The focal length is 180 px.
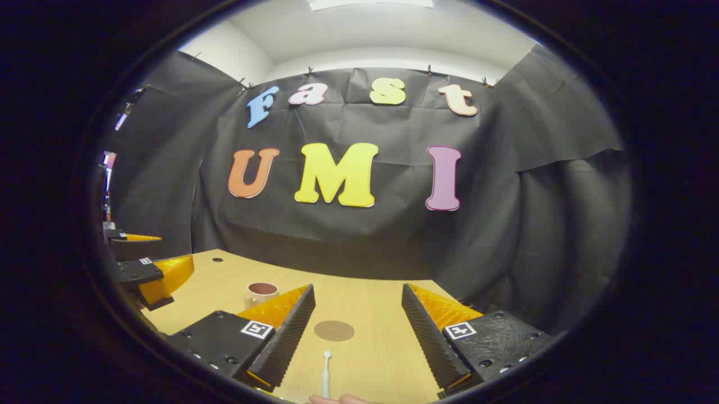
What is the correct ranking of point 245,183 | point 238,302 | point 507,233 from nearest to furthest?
point 238,302 → point 507,233 → point 245,183

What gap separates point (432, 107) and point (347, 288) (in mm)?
1034

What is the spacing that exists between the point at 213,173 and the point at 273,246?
668 mm

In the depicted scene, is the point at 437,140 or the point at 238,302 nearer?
the point at 238,302

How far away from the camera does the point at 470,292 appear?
614 mm

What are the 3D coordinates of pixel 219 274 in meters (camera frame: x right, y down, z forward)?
(-0.539, 0.294, 0.469)

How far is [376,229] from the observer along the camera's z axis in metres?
0.727

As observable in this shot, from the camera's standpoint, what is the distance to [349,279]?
0.707m

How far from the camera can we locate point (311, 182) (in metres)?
0.790

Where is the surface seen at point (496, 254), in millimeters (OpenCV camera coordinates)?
(592, 240, 596)

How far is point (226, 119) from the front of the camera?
0.847 m

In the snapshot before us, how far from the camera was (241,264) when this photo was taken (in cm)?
65.1

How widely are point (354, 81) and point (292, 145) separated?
0.579 metres

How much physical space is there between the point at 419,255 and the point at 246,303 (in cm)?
66.0

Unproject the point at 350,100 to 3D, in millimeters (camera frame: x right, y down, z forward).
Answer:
(-61, -663, 824)

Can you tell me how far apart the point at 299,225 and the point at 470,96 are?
1.218m

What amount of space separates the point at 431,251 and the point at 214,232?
1.192 metres

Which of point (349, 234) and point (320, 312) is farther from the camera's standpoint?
point (349, 234)

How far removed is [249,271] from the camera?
0.598m

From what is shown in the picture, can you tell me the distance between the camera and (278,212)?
0.780 meters

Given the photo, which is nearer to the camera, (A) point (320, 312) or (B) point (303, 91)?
(A) point (320, 312)

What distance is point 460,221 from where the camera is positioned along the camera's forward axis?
66.4cm

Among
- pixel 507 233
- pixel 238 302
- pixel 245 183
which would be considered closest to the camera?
pixel 238 302
